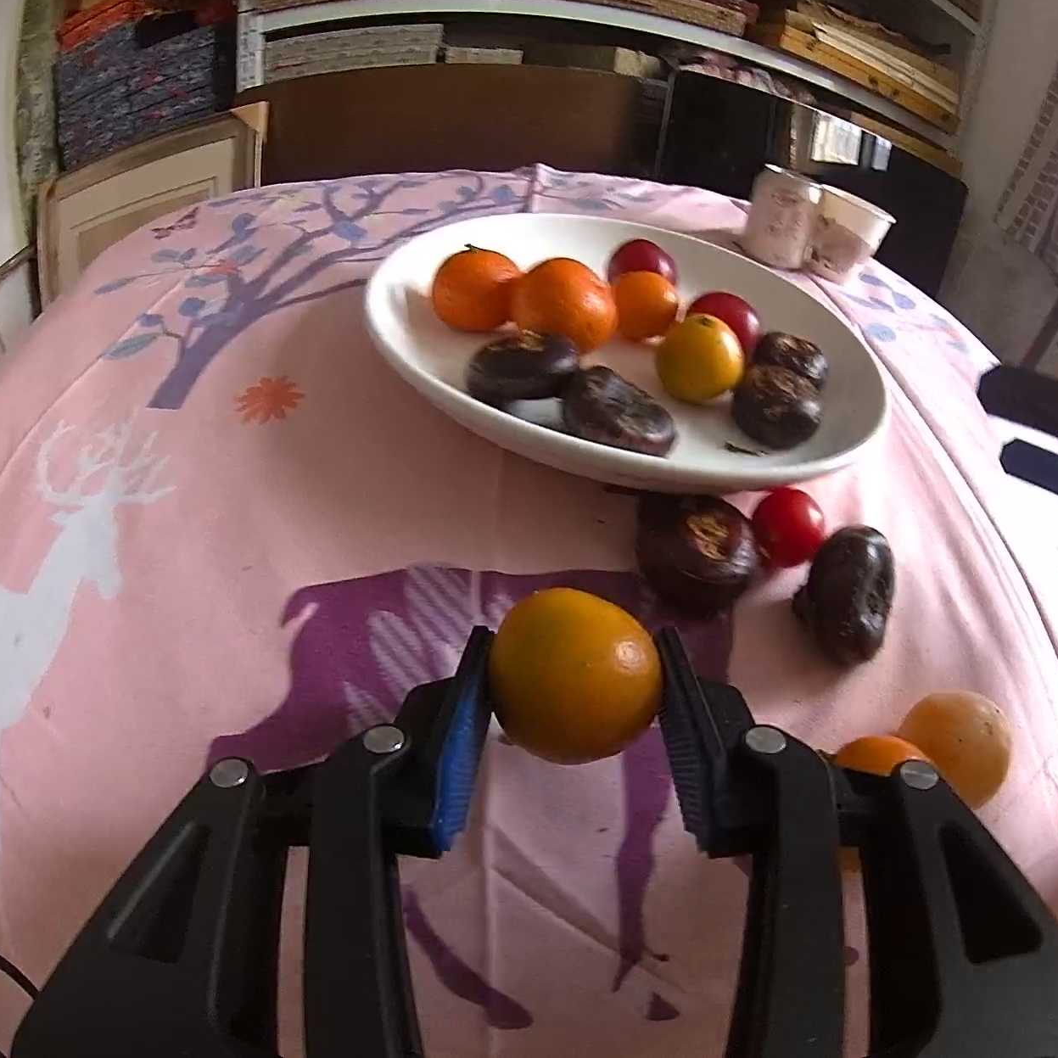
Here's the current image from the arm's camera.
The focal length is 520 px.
> Let's figure out how wide the yellow-orange fruit at (576, 677) is. (in cm)
3.4 cm.
